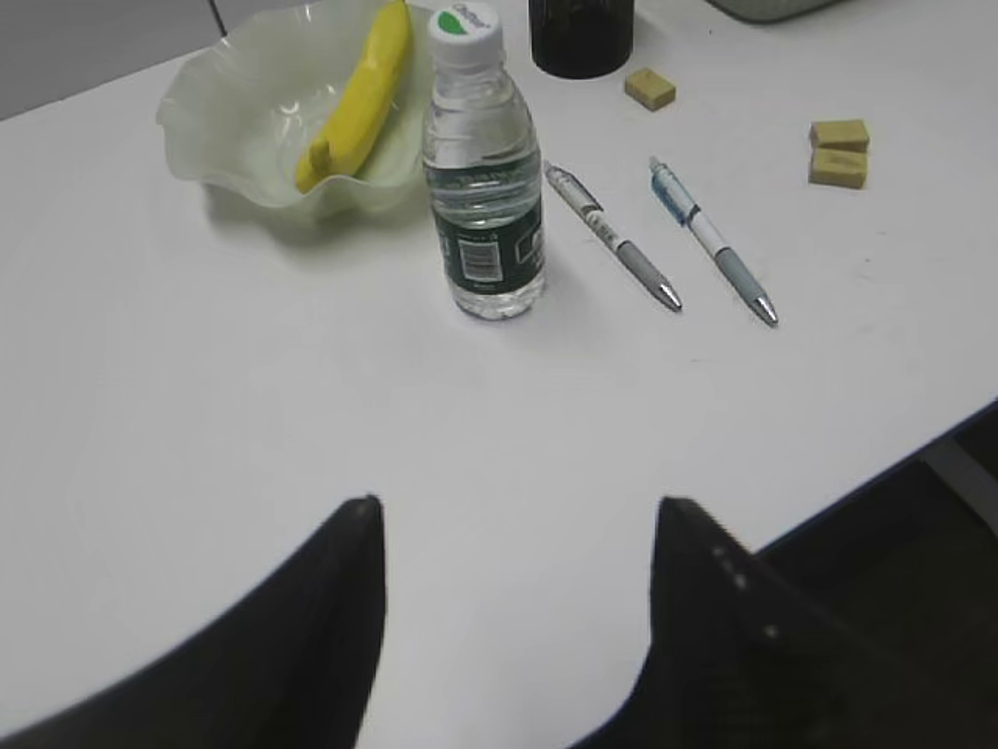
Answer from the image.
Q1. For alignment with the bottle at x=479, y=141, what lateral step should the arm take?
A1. left by 0.013m

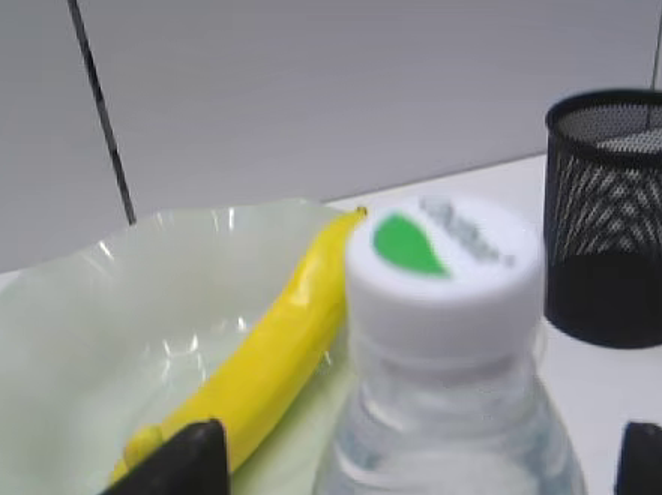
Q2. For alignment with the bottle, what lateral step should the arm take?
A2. right by 0.008m

